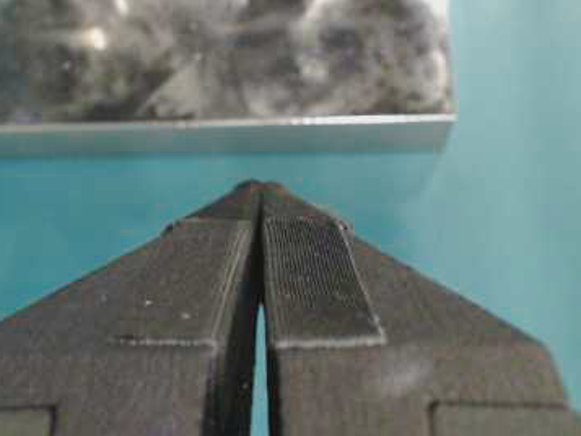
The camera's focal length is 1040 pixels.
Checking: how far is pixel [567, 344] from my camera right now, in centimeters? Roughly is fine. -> Depth: 29 centimeters.
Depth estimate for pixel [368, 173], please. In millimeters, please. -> Roughly 308 millimeters.
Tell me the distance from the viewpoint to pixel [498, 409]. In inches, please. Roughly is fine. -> I'd estimate 3 inches.
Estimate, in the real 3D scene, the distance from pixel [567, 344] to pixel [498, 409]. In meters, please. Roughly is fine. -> Around 0.22 meters.
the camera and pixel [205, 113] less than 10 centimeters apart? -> no
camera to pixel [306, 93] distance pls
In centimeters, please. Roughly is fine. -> Depth: 29 centimeters.
